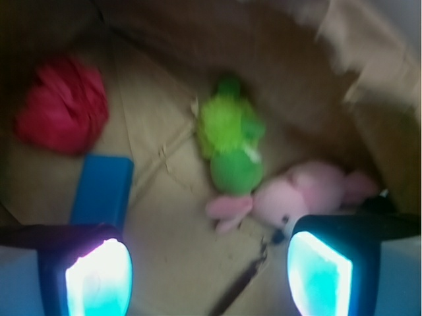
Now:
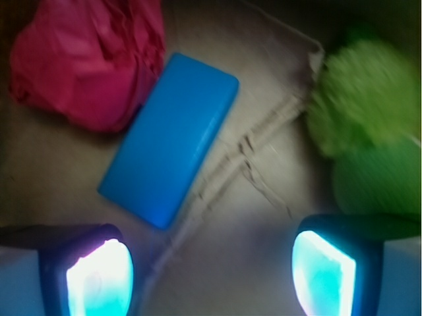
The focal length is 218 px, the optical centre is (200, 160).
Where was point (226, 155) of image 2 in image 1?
[150, 159]
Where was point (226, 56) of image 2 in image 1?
[148, 96]
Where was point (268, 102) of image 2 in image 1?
[176, 124]
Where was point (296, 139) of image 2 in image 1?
[194, 146]
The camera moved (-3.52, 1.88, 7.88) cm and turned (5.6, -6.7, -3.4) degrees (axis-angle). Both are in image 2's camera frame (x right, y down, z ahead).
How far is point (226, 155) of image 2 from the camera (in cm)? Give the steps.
In image 1: (150, 159)
Lens distortion: small
Without the rotation = (150, 159) rotated by (-5.6, 6.7, 3.4) degrees = (176, 178)
Shift in x = 176 − 226 = -50 px
Pixels from centre = 176 − 200 = -24 px
Depth = (focal length × move right − pixels from centre × move ahead) / shift = (218 × (-3.52) − (-24) × 7.88) / (-50) = (-767.36 − (-189.12)) / (-50) = -578.24 / (-50) = 11.6 cm
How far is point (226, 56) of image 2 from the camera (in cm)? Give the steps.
In image 1: (148, 96)
Lens distortion: small
Without the rotation = (148, 96) rotated by (-5.6, 6.7, 3.4) degrees = (178, 117)
Shift in y = 117 − 56 = 61 px
Pixels from centre = 117 − 160 = -43 px
Depth = (focal length × move down − pixels from centre × move ahead) / shift = (218 × 1.88 − (-43) × 7.88) / 61 = (409.84 − (-338.84)) / 61 = 748.68 / 61 = 12.3 cm
